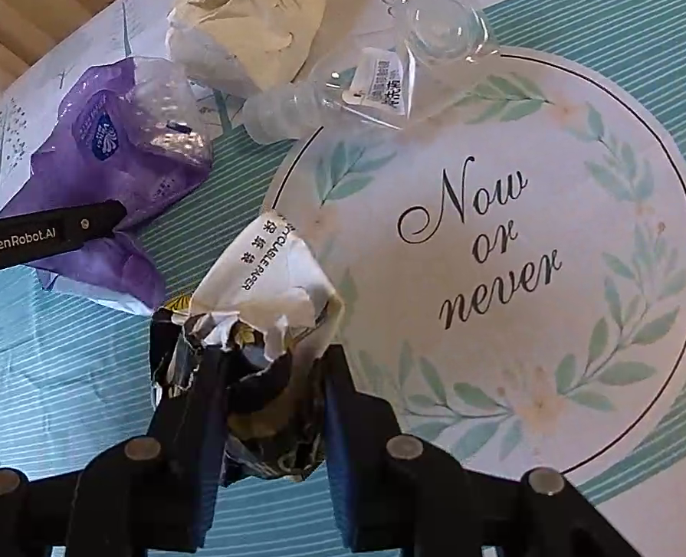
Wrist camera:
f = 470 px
**Estimate, in the real 3D scene, the distance from the point at (120, 401) to the crumpled cream bag @ (250, 16). Don't use digits.**
Nine inches.

**is the crumpled cream bag @ (250, 16) further away than 20 inches from cam**
Nope.

**distance camera the point at (70, 324)
Don't use digits.**
Ten inches.

**From where this photo was taken, how far away is the point at (120, 401)? Don't use digits.**
Nine inches.

**Compute the depth of the point at (111, 382) in camera coordinates. Don't use digits.**
Nine inches.

**What's the z-distance of the point at (6, 453) from the camera? Don't use digits.**
Ten inches.

